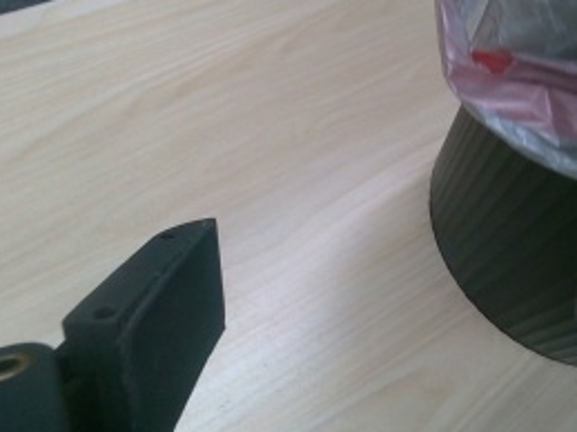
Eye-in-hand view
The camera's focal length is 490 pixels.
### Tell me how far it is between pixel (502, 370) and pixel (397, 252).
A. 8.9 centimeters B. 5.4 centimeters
A. 8.9 centimeters

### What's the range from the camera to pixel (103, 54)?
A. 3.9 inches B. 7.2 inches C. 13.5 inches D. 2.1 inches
C. 13.5 inches

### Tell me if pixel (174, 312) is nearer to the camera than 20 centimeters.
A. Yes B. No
A. Yes

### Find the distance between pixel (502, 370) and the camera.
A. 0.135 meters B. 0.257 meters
B. 0.257 meters

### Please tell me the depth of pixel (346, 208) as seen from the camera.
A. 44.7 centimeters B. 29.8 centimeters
B. 29.8 centimeters

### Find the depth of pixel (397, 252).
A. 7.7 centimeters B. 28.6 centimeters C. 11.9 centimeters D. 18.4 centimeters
B. 28.6 centimeters

